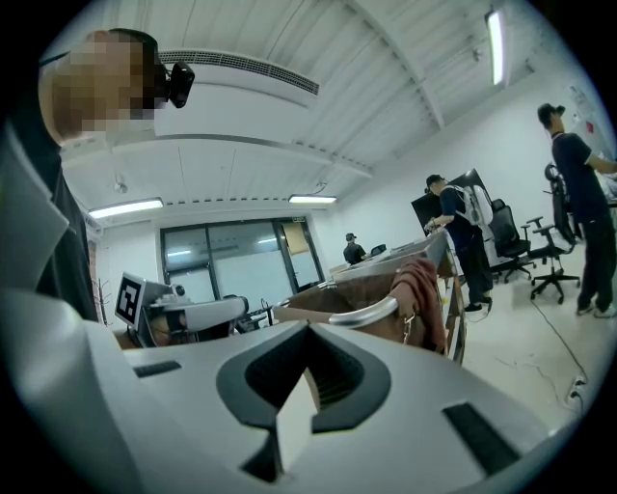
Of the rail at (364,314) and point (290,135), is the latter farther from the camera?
Yes
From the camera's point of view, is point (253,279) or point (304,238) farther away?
point (304,238)
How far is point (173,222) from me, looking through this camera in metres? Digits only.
2.33
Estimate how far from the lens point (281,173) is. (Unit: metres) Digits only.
2.51
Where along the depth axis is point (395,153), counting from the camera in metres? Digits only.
2.65
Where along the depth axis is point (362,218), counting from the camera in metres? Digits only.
3.50
